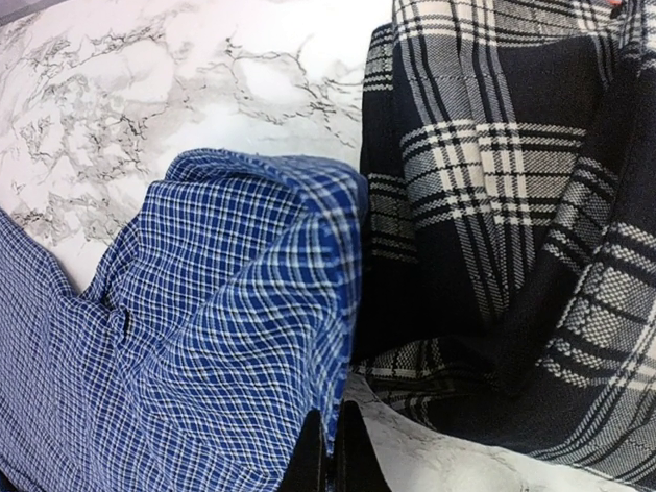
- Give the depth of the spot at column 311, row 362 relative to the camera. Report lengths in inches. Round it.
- 5 inches
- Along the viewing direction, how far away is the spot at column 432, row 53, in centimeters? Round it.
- 14 centimeters
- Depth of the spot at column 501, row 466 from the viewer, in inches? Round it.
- 5 inches
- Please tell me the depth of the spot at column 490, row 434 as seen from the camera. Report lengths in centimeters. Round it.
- 9 centimeters
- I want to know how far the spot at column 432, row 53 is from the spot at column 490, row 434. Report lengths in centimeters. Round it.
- 14 centimeters
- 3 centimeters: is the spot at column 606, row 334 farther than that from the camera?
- yes
